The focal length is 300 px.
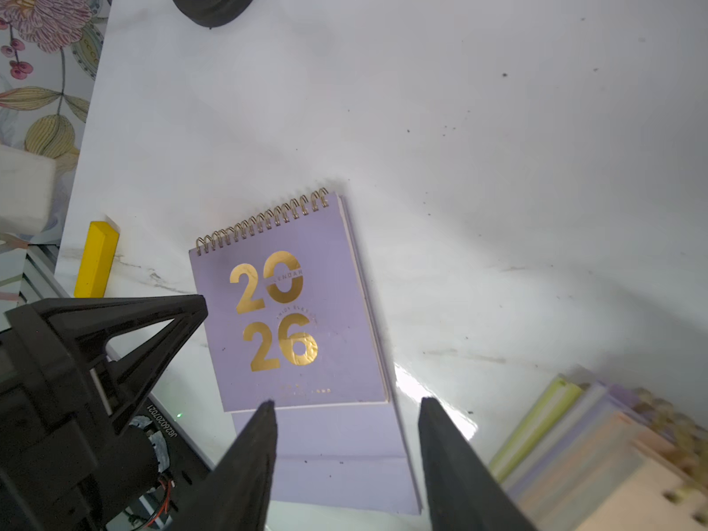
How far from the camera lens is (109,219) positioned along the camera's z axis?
0.32 m

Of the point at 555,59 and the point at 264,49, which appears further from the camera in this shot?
the point at 264,49

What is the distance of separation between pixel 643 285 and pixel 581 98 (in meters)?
0.10

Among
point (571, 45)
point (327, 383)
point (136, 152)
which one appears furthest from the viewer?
point (136, 152)

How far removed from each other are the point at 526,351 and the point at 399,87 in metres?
0.17

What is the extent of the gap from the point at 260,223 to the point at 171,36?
0.20 m

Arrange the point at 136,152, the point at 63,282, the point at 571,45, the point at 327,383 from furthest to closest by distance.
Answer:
the point at 63,282, the point at 136,152, the point at 327,383, the point at 571,45

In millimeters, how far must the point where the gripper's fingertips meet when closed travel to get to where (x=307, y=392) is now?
136

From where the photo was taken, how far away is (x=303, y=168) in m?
0.22

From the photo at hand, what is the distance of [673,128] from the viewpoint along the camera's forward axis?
0.14 meters

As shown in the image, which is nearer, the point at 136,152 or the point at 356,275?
the point at 356,275

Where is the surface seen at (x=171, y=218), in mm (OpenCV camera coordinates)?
(-176, -42, 278)

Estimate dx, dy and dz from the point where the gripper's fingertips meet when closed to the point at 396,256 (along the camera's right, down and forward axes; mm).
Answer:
(31, -53, 102)

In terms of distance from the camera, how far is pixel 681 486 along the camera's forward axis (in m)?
0.10

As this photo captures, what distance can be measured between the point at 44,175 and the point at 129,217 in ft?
0.76

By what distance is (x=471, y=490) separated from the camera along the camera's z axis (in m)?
0.07

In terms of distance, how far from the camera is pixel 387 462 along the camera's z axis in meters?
0.21

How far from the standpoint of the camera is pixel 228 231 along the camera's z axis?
245 mm

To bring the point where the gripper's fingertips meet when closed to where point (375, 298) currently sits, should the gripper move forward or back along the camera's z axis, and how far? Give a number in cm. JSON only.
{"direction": "forward", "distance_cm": 11.0}

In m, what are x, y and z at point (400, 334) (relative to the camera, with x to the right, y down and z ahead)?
(0.031, 0.043, 0.202)

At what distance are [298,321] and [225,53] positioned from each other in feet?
0.71

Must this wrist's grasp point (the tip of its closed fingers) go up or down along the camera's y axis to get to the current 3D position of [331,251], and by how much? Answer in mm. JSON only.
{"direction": "up", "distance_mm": 57}

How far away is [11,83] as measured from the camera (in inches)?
12.28

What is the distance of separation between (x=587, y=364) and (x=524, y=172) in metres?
0.10

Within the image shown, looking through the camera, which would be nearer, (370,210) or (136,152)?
(370,210)

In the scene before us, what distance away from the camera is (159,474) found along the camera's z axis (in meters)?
0.29

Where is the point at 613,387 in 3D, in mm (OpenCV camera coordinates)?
(132, 58, 158)
